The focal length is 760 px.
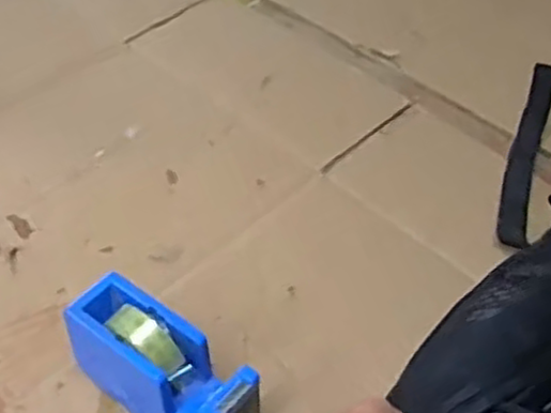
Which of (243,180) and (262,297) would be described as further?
(243,180)

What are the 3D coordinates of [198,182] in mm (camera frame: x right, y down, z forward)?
(-65, -18, 665)

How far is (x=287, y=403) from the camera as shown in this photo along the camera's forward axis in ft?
1.70

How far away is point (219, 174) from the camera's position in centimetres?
67.2

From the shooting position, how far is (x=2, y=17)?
826mm

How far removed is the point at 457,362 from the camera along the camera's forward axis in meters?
0.46

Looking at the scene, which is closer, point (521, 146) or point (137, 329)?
point (137, 329)

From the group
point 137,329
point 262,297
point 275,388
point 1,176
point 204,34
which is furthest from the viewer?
point 204,34

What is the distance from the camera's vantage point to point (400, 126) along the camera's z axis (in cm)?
71.7

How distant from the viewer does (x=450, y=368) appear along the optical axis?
0.46m

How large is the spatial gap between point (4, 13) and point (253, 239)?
0.40 m

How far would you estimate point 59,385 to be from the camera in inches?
20.68

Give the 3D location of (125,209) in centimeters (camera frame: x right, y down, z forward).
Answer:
(-12.3, 0.5, 64.0)

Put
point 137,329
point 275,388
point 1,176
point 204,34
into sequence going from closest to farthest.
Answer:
point 137,329
point 275,388
point 1,176
point 204,34

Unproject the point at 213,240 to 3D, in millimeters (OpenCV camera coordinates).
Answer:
(-50, 30, 622)

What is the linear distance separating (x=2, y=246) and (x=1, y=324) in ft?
0.25

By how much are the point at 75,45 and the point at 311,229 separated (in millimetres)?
331

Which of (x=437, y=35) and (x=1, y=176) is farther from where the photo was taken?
(x=437, y=35)

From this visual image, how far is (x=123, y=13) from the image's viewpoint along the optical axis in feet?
2.71

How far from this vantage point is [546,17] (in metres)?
0.84

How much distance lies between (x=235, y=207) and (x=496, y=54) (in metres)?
0.35

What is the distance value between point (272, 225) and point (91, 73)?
0.849 ft

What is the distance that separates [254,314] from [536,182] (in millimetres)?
289
